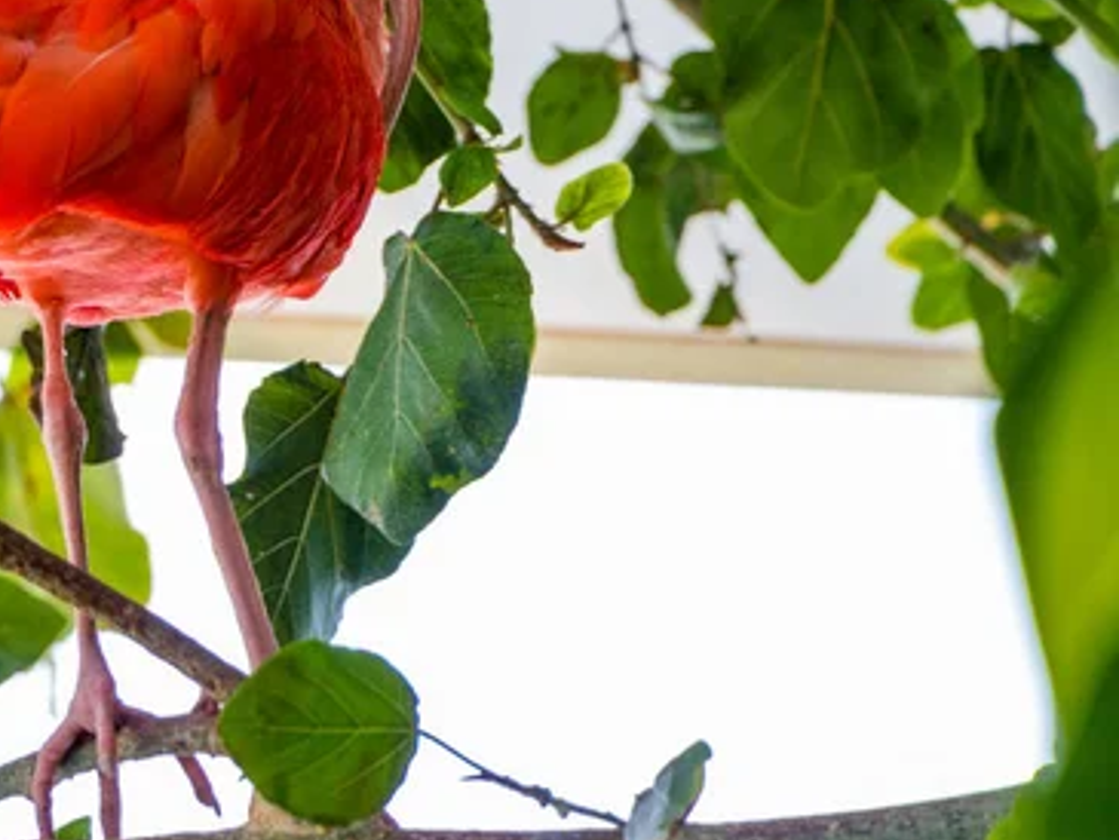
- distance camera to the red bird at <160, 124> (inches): 48.3
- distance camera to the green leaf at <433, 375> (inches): 51.9
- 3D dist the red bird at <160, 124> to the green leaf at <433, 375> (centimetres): 17.2
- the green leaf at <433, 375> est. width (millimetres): 68
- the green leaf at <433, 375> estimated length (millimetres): 132
